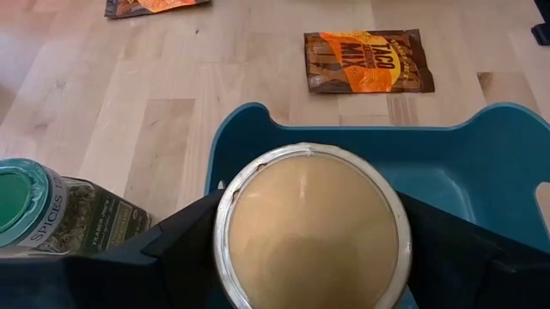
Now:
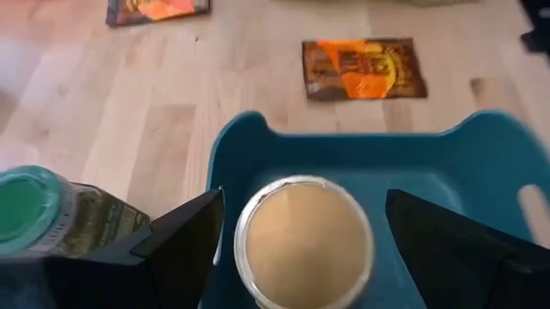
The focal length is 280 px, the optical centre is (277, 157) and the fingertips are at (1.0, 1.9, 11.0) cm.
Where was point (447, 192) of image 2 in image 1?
[455, 190]
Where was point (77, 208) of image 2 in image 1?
[68, 202]
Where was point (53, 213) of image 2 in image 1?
[42, 207]
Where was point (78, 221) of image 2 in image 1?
[69, 217]
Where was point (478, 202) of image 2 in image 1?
[488, 200]
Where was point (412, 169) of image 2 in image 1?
[419, 165]
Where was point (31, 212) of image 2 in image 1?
[19, 206]
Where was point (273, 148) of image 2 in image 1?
[275, 142]
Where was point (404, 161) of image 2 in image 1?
[410, 157]
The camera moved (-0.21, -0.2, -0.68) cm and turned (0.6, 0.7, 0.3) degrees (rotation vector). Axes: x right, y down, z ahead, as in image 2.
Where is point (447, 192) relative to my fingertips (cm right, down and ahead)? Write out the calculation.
Match in image 1: (455, 190)
Lens distortion: small
Without the rotation = (455, 190) rotated by (-0.6, -0.7, -0.3) degrees = (451, 192)
Parallax in x = 451 - 447 = 4 px, too small to triangulate
Depth by eye: about 23.0 cm
Right of the camera: about 14.1 cm
Down from the camera: about 3.0 cm
Offset = (right, down, depth) - fingertips = (14.1, 3.0, 23.0) - (1.0, 1.9, 11.0) = (13.1, 1.1, 12.0) cm
Between the fingers? no
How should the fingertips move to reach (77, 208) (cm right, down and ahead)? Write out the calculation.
Match in image 1: (68, 202)
Lens distortion: small
Without the rotation = (68, 202) rotated by (-0.6, -0.7, -0.3) degrees = (62, 207)
Parallax in x = 62 - 77 = -15 px
Pixels from centre = 62 - 277 = -215 px
Depth = (focal length * move right - pixels from centre * move ahead) / parallax = (280 * (-0.21) - (-215) * (-0.68)) / (-15) = (-58.8 - 146.2) / (-15) = -205 / (-15) = 13.7 cm
Right of the camera = (x - centre x) * depth / focal length = (77 - 277) * 13.7 / 280 = -9.8 cm
Down from the camera = (y - centre y) * depth / focal length = (208 - 157) * 13.7 / 280 = 2.5 cm
Offset = (right, down, depth) - fingertips = (-9.8, 2.5, 13.7) - (1.0, 1.9, 11.0) = (-10.8, 0.6, 2.7) cm
Between the fingers? no
